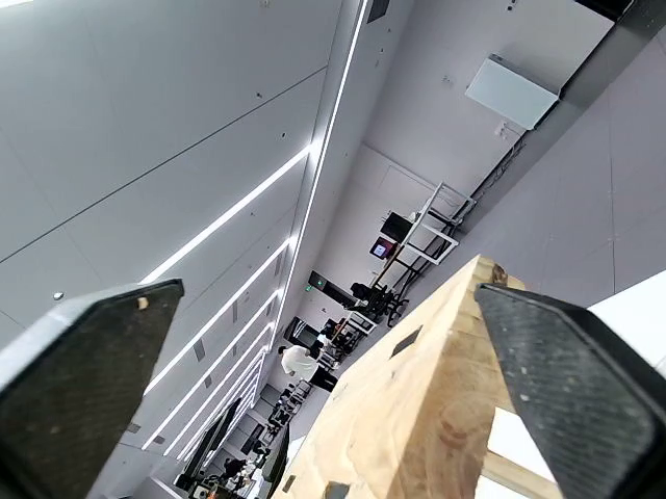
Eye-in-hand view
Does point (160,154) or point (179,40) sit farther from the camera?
Point (160,154).
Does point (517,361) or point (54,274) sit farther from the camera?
Point (54,274).
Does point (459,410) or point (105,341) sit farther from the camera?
Point (459,410).
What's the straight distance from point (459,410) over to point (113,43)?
Around 6.9 feet.
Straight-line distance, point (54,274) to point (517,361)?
Around 8.2 feet.
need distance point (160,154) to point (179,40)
Around 2.2 feet.
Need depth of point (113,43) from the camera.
Around 5.0 feet.
